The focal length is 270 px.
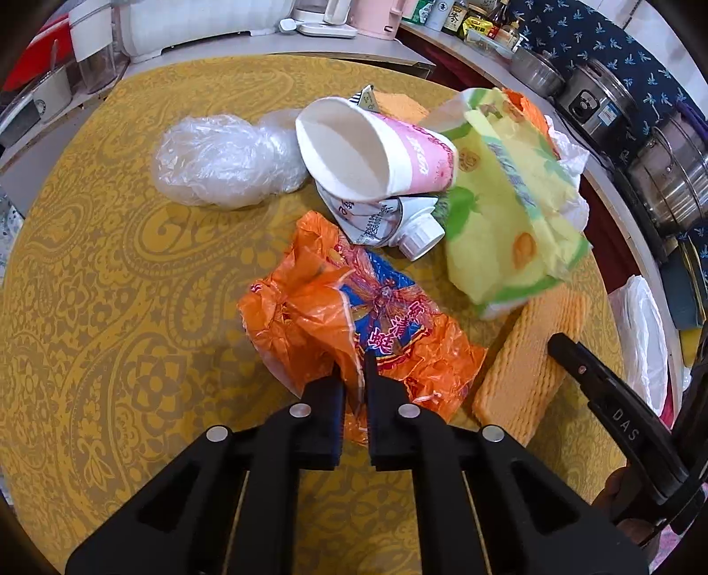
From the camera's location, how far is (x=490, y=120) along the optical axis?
0.148 m

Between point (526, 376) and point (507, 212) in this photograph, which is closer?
point (507, 212)

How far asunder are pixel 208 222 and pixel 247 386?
0.103 m

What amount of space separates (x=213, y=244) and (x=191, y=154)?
0.187 feet

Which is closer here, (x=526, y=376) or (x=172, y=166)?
(x=172, y=166)

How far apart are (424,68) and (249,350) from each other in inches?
27.95

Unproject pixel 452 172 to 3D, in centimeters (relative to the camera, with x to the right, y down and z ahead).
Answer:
(5.8, -6.8, 14.5)

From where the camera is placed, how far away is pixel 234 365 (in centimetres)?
12.5

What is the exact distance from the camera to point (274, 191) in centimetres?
15.6

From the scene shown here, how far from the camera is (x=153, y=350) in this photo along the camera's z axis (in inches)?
4.50

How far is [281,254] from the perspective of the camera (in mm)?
154

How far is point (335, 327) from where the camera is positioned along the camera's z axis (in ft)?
0.300

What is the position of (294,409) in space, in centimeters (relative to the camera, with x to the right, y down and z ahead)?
(-1.9, 3.8, 7.6)

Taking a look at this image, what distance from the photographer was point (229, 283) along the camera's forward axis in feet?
0.459

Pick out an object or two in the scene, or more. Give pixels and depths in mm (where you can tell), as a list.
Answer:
- crushed carton (390,221): 140 mm
- paper cup (376,151): 116 mm
- orange wrapper (354,327)
- yellow patterned tablecloth (111,310)

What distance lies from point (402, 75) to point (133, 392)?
0.469 metres

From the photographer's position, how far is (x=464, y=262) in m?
0.151

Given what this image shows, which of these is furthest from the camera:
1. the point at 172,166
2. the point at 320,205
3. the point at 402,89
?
the point at 402,89
